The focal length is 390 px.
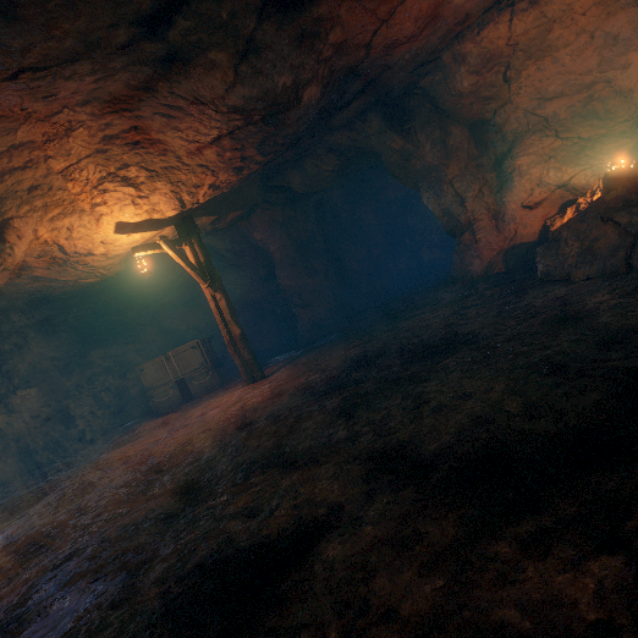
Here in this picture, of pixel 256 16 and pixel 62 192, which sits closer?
pixel 256 16

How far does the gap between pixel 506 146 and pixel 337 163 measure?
4.56 metres

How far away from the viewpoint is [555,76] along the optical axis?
318 inches

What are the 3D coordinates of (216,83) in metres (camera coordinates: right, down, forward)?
(-1.46, -3.40, 5.55)

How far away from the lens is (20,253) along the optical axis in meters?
8.21

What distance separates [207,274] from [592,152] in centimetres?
954

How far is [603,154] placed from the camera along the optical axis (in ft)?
26.8

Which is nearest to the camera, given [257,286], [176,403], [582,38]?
[582,38]

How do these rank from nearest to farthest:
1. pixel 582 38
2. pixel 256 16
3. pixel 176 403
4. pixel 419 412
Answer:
1. pixel 419 412
2. pixel 256 16
3. pixel 582 38
4. pixel 176 403

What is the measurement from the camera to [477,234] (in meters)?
9.92

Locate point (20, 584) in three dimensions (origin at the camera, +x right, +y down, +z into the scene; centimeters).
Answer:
(-286, 254, 402)

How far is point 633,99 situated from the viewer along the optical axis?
7823 millimetres

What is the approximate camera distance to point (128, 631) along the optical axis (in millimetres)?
2493

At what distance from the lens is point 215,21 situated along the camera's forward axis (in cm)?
470

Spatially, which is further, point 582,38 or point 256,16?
point 582,38

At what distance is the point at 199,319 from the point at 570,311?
14.2m

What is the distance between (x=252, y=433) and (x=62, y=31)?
5027 mm

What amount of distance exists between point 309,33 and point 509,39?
15.6 ft

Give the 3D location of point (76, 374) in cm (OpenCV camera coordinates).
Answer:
(-945, 213, 1588)

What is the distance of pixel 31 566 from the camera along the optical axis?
453 centimetres

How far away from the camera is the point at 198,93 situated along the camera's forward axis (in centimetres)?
572

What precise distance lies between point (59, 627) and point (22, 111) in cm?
610

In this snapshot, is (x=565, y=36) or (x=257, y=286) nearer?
(x=565, y=36)
